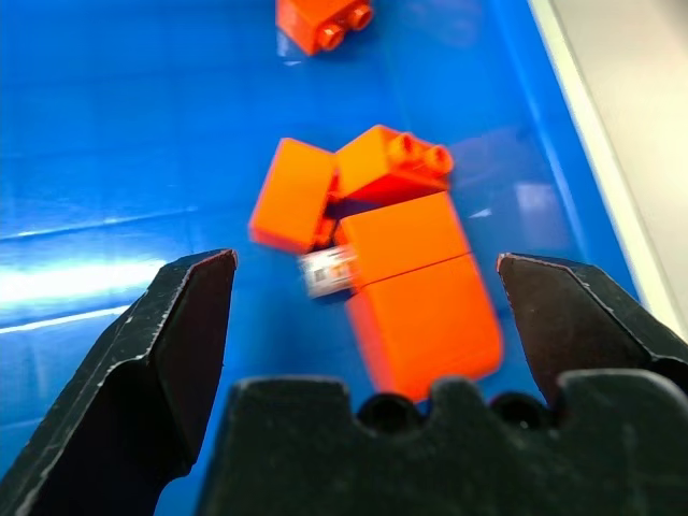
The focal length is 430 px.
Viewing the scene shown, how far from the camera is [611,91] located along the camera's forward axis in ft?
0.617

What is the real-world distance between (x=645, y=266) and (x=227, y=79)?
0.575ft

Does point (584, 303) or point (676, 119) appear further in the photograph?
point (676, 119)

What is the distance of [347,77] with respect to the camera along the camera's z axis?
16.2 centimetres

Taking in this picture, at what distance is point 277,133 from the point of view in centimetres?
15.3

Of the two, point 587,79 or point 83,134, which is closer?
point 83,134

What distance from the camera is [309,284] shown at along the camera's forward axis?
136 millimetres

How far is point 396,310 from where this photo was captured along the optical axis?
109mm

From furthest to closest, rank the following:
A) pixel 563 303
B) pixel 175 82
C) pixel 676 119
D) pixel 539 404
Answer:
pixel 676 119 → pixel 175 82 → pixel 563 303 → pixel 539 404

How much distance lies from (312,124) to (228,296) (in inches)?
3.20

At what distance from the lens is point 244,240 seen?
13.9cm

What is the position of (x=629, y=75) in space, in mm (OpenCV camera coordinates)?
(135, -85, 195)

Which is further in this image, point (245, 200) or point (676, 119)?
point (676, 119)

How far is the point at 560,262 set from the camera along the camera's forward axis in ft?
0.267

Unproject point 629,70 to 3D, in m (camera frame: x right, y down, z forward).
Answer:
(0.136, -0.088, 0.196)

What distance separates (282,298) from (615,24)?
0.681 feet

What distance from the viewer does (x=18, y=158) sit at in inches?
5.38

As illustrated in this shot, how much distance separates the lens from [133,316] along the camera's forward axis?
0.066 m

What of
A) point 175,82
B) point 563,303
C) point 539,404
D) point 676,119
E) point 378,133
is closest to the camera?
point 539,404

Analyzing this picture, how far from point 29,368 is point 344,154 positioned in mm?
110

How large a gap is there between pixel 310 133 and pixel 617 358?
0.394ft

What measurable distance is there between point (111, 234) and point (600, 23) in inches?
9.13

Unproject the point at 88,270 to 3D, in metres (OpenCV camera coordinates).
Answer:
(-0.077, 0.004, 0.130)
